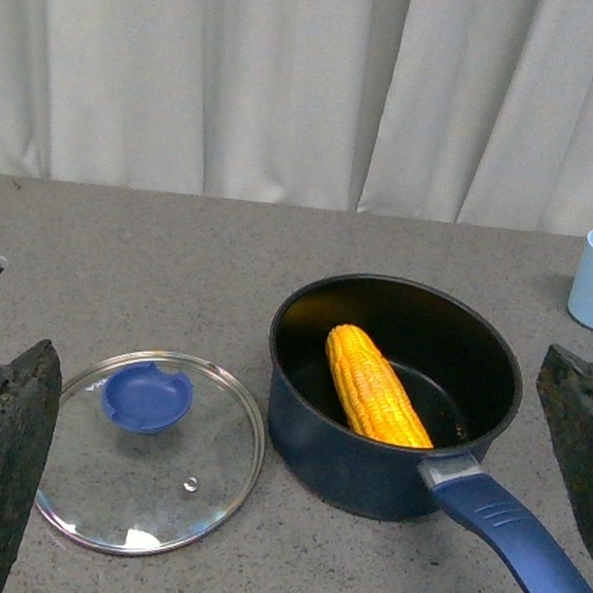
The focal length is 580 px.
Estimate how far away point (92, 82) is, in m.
0.672
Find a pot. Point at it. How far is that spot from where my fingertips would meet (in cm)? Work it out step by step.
Where the fingertips would meet: pixel (299, 361), depth ~ 10.2 cm
Pot: pixel (454, 363), depth ~ 44.8 cm
Forward = object depth - fingertip depth = 44.8 - 10.2 = 34.6 cm
Right of the fingertips ~ 15.7 cm
Down from the fingertips ~ 6.5 cm
Straight-line distance = sqrt(forward**2 + right**2 + down**2) = sqrt(34.6**2 + 15.7**2 + 6.5**2) = 38.5 cm
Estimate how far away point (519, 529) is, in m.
0.275
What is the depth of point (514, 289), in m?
0.612
